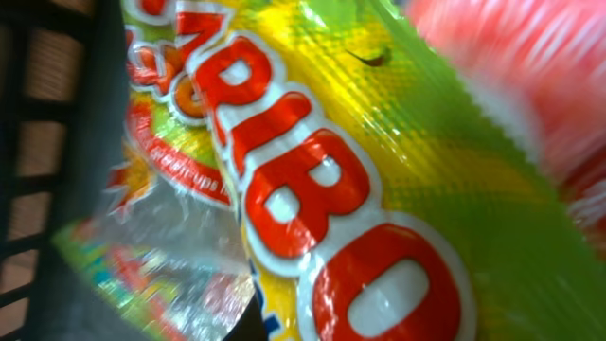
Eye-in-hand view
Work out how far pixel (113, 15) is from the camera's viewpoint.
From the lens, pixel (113, 15) is about 0.129 m away.
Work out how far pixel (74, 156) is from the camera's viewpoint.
From the lens, pixel (74, 156) is about 0.149 m away.
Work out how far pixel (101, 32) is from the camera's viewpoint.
From the lens, pixel (101, 32) is about 0.131 m away.
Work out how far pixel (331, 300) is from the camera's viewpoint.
From the lens, pixel (331, 300) is about 0.051 m away.
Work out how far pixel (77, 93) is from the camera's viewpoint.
From the lens, pixel (77, 93) is about 0.137 m away.
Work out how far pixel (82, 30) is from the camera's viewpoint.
From the lens, pixel (82, 30) is about 0.126 m away.
